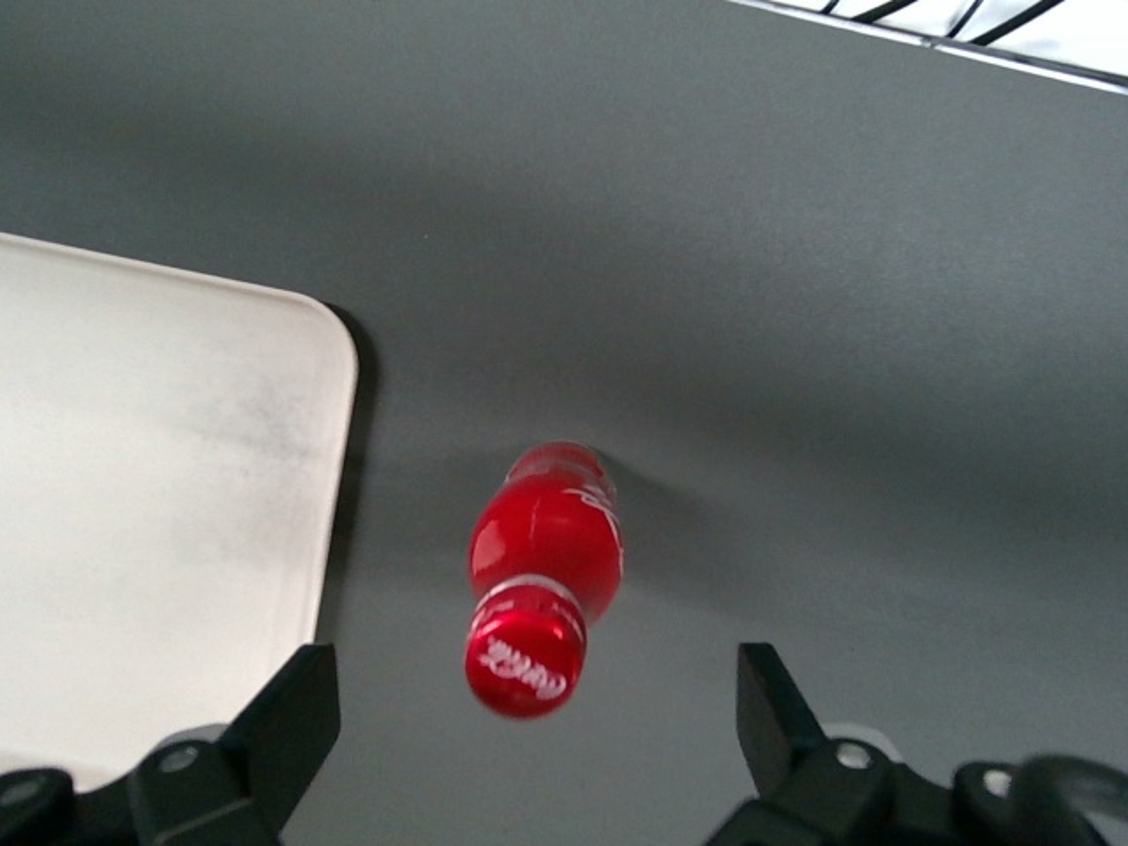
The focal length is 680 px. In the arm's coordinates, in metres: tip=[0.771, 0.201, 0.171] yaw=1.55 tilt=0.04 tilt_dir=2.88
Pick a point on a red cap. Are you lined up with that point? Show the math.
Red cap: at (526, 658)
Spot straight below the gripper: (529, 656)
Gap right in the image ≈ 0.000 m
Gap up in the image ≈ 0.002 m
Image right, in the arm's axes = (cos(yaw), sin(yaw)) = (cos(1.55), sin(1.55)) = (0.021, 1.000)
Image up, in the arm's axes = (-sin(yaw), cos(yaw)) = (-1.000, 0.021)
Move = gap right · image right + gap up · image up = 0.000 · (0.021, 1.000) + 0.002 · (-1.000, 0.021) = (-0.002, 0.000) m
New position = tip + move = (0.771, 0.201) + (-0.002, 0.000) = (0.769, 0.201) m
Distance to move = √((-0.002)² + 0.000²) = 0.002 m
Lined up (within 0.02 m)? 0.002 < 0.02, so yes
